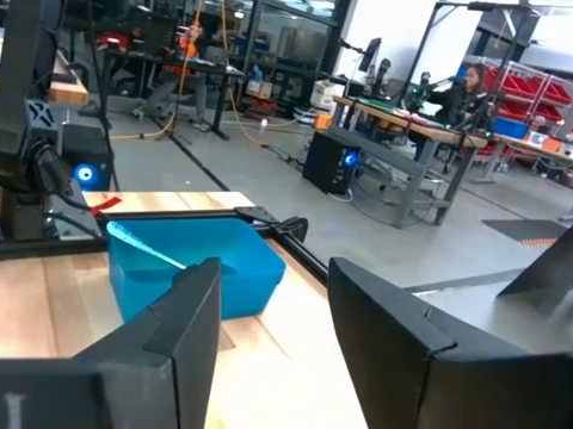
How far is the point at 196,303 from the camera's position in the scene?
2.88 inches

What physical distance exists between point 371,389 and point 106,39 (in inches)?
161.47

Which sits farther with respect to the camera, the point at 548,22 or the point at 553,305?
the point at 548,22

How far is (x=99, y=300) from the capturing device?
0.408 metres

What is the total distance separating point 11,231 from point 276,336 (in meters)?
0.332

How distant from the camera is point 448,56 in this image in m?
4.217

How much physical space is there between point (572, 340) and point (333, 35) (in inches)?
164.85

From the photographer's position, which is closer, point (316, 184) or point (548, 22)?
point (316, 184)

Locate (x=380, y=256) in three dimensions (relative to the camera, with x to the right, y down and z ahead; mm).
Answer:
(633, 289, 2742)

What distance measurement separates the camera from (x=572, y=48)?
16.889 feet

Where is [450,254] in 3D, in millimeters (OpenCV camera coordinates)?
(1246, 306, 3110)

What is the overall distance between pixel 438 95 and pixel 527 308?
1.878m

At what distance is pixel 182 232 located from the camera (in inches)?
19.73

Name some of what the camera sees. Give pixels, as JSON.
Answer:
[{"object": "teal tray", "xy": [247, 274]}]

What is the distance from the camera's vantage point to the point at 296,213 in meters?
3.040

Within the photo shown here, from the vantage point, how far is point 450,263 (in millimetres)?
2945

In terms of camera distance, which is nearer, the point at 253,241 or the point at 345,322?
the point at 345,322

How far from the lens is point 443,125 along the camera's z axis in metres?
3.318
